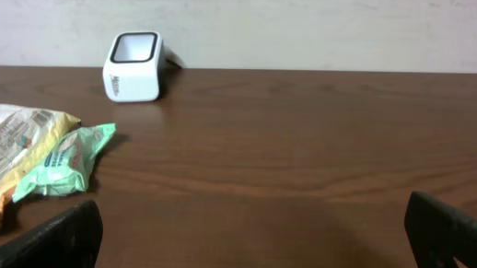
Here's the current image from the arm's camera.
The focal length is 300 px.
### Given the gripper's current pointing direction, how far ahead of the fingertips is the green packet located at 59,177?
roughly 7.0 in

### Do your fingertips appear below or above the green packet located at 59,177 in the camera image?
below

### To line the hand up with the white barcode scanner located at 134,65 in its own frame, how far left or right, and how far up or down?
7.1 in left / 2.1 in down

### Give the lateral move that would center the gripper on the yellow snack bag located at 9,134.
10.6 in left

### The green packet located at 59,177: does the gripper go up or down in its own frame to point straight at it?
down

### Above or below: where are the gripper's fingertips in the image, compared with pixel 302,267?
above

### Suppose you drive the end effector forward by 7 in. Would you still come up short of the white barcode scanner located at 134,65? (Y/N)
Y

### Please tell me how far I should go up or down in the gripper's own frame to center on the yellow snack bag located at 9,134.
3.4 in down

